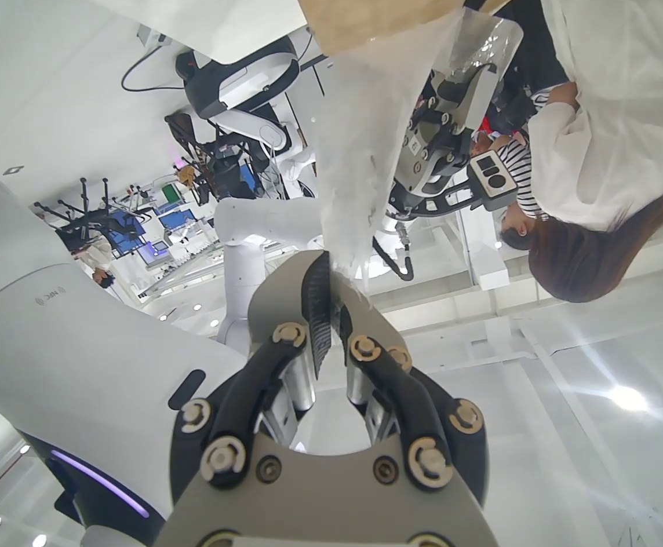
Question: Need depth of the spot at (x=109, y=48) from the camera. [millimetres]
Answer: About 1208 millimetres.

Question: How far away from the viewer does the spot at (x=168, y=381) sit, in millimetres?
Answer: The camera is 380 millimetres from the spot at (x=168, y=381).

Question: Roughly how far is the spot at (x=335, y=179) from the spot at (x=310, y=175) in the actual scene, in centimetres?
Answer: 194.9 centimetres

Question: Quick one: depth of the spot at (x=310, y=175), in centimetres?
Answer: Roughly 195.9 centimetres.

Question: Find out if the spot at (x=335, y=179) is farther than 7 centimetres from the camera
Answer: Yes.

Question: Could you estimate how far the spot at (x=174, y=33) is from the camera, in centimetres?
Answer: That's 38.8 centimetres.

